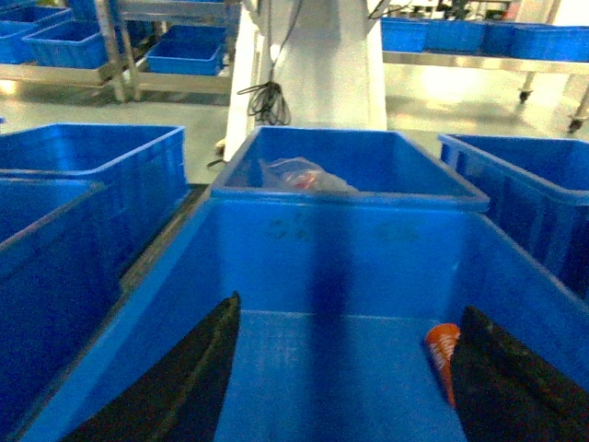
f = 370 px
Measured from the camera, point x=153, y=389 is 2.7 inches away.
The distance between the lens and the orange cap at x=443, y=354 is 15.2 inches.
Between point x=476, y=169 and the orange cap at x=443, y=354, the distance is 17.8 inches.
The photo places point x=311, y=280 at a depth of 18.5 inches.
